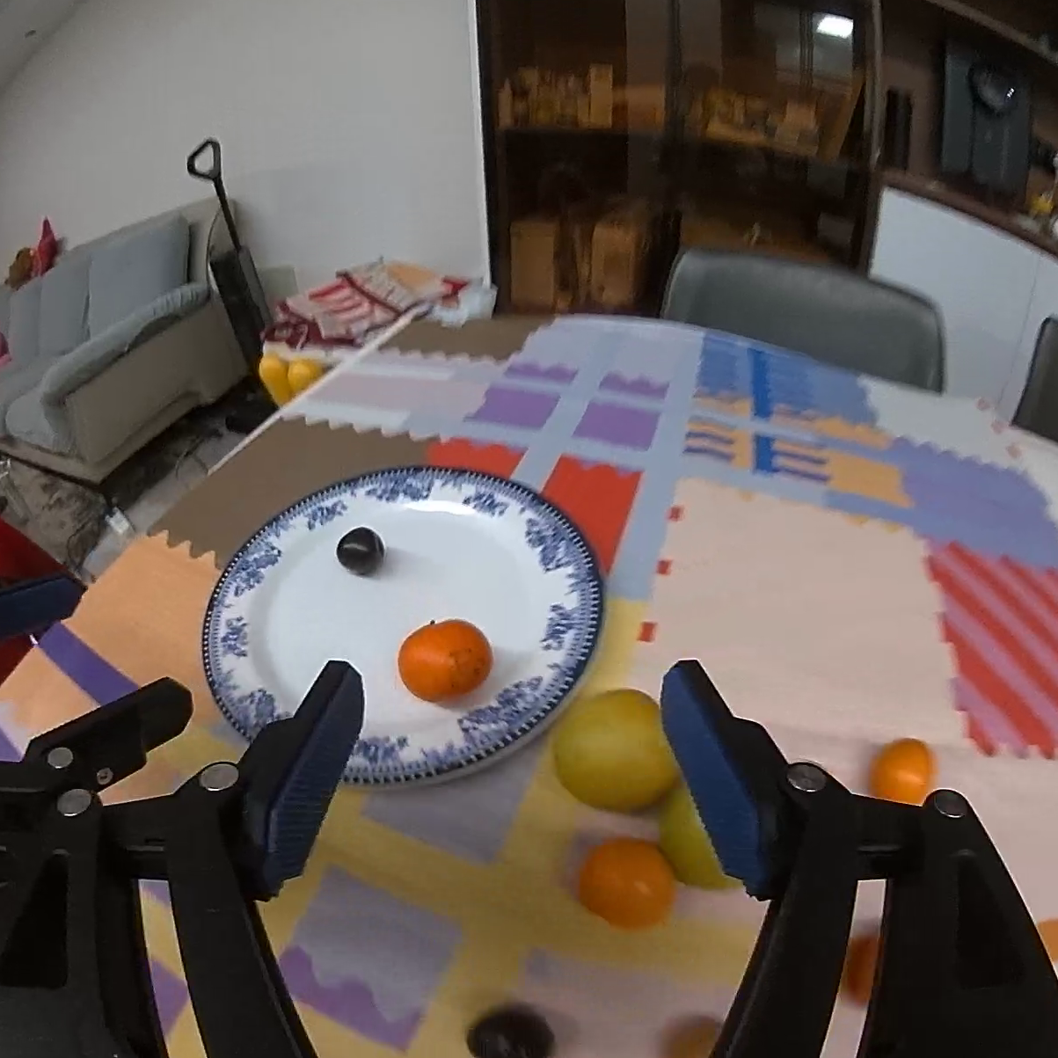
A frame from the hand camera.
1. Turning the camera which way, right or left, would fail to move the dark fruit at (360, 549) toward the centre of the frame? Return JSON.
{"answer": "right"}
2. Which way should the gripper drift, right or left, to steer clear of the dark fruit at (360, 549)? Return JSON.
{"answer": "right"}
